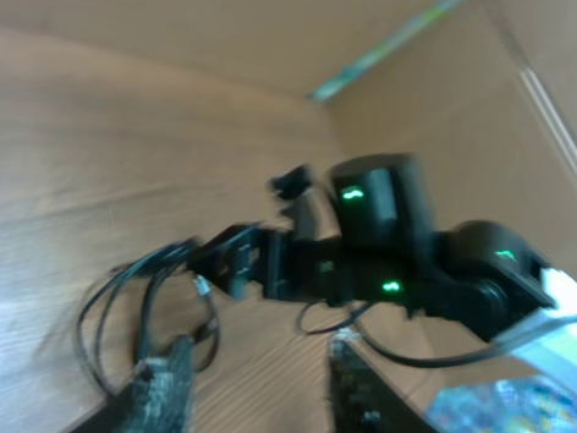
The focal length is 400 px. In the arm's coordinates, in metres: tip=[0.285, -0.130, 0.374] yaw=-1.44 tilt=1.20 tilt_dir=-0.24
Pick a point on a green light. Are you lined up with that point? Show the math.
Green light: pixel (352, 192)
Going straight down, the gripper lands: left of the picture
Error right in the picture ~ 0.149 m
Error up in the picture ~ 0.163 m
Picture right, in the arm's axes = (cos(yaw), sin(yaw)) = (cos(-1.44), sin(-1.44)) = (0.130, -0.991)
Picture up, in the arm's axes = (-sin(yaw), cos(yaw)) = (0.991, 0.130)
Move = error right * picture right + error up * picture up = 0.149 * (0.130, -0.991) + 0.163 * (0.991, 0.130) = (0.181, -0.126) m
Goal = tip + move = (0.285, -0.130) + (0.181, -0.126) = (0.466, -0.256) m
Length of the move = sqrt(0.181**2 + (-0.126)**2) = 0.221 m
Lined up (within 0.02 m)? 0.221 >= 0.02, so no
